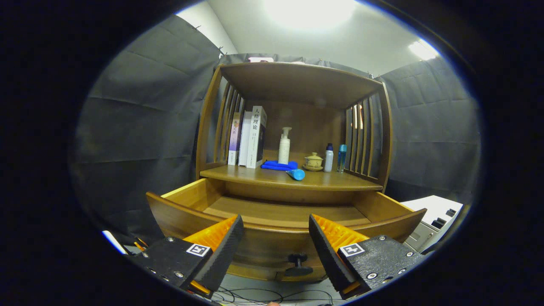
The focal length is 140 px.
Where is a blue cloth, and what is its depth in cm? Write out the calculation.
Pixel: (270, 164)
Endpoints: (261, 165), (297, 166)
Span in pixels = √((297 − 261)² + (166 − 165)²) = 36 px
Real span ≈ 13.9 cm
Distance = focal length × real span / span in pixels = 140 × 13.9 / 36 = 54.1 cm
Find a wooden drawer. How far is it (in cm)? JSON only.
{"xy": [199, 204], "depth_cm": 29.8}
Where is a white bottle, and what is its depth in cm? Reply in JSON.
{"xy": [284, 140], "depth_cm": 56.5}
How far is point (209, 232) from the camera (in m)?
0.098
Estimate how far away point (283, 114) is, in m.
0.656
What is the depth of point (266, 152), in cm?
67.4
